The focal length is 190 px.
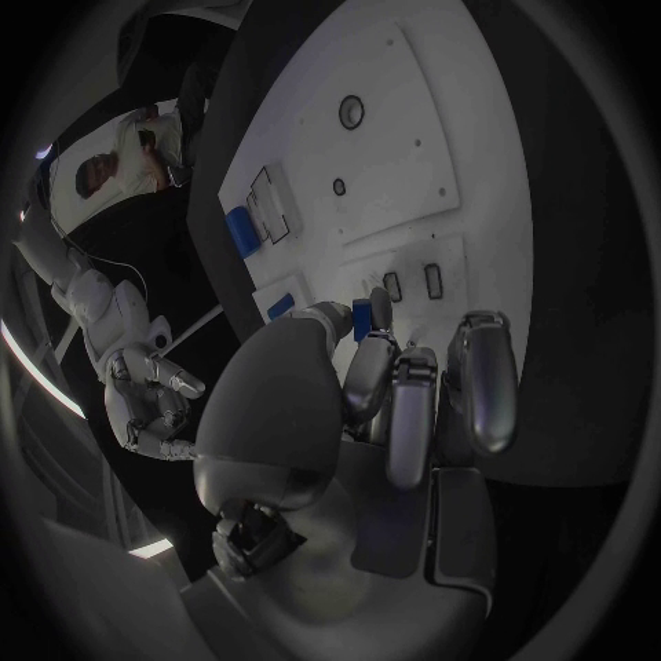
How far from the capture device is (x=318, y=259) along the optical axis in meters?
0.20

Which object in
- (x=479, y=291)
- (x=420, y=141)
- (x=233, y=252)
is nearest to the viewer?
(x=420, y=141)

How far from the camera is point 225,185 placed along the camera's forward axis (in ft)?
0.82

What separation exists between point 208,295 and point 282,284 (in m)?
1.37

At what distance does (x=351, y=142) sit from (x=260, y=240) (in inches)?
7.13

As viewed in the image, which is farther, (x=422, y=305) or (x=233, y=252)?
(x=233, y=252)

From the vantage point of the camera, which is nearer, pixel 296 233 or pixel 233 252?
pixel 296 233

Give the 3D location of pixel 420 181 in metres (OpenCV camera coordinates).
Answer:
(0.059, -0.082, 0.102)

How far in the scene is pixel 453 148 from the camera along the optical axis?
0.08m

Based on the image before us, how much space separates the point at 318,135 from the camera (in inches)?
4.97

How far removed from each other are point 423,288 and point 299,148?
0.518 ft

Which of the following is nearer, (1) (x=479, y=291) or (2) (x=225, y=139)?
(1) (x=479, y=291)

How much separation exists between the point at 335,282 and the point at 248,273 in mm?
228

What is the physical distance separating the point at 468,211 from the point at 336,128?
112 millimetres

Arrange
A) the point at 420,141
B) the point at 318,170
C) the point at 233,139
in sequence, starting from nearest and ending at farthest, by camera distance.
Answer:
the point at 420,141
the point at 318,170
the point at 233,139

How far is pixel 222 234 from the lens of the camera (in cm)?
34.9

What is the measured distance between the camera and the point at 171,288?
3.417ft

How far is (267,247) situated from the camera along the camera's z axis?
0.25 metres

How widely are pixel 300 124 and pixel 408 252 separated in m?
0.14

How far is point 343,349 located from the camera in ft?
0.83

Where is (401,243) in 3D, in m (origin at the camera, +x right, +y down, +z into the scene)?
(0.056, -0.059, 0.141)

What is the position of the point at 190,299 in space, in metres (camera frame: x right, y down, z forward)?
(-1.067, -0.200, 1.157)

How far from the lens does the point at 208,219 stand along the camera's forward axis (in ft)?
1.19
